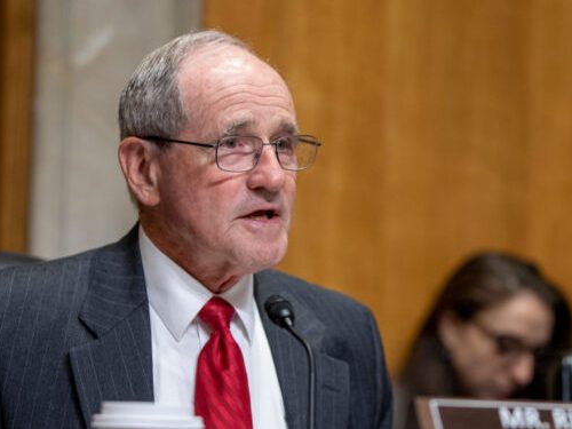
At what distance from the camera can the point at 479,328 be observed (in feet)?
26.5

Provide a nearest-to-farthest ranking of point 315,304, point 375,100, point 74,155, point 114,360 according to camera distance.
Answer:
point 114,360 < point 315,304 < point 74,155 < point 375,100

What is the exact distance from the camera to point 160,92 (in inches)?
194

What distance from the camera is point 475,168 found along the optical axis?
9.30m

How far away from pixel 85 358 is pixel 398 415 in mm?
3264

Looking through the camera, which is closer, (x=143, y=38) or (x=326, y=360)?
(x=326, y=360)

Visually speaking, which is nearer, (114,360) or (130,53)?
(114,360)

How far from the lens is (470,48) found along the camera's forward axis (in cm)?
933

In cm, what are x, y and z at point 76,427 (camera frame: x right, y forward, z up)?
(-37, 449, -38)

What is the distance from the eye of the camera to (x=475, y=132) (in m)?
9.30

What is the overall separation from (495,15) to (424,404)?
232 inches

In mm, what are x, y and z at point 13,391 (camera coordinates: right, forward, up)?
(-486, 4507, -316)

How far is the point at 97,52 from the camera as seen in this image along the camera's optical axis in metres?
7.44

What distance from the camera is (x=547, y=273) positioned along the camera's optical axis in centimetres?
962

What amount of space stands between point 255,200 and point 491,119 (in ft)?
15.4

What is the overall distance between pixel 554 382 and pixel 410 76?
2797 mm

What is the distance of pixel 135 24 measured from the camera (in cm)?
755

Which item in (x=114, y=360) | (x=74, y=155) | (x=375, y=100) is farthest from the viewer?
(x=375, y=100)

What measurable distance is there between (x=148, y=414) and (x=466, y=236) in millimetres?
6082

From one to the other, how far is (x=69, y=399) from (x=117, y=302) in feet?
1.10

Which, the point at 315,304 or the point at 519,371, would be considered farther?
the point at 519,371

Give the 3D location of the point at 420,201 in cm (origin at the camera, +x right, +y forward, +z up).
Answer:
(48, 904, 5)

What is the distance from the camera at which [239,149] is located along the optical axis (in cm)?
482
